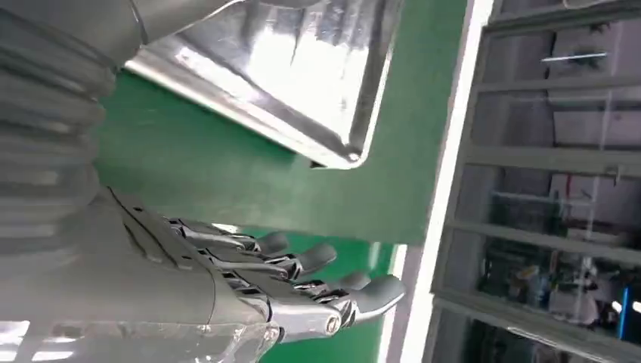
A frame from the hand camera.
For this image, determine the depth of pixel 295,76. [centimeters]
Roughly 24.8 centimeters from the viewpoint.
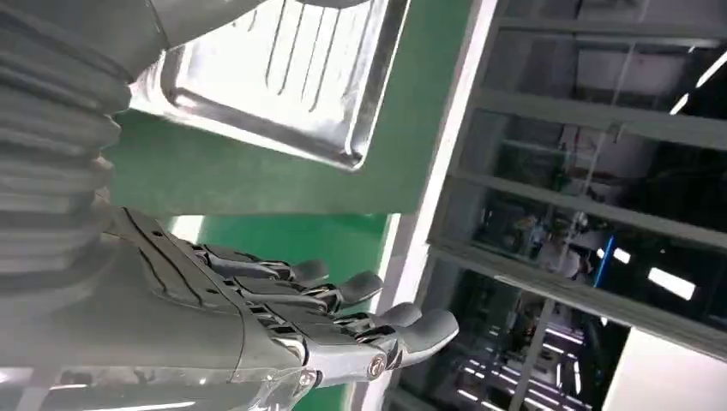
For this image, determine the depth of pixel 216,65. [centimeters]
Roughly 24.8 centimeters from the viewpoint.
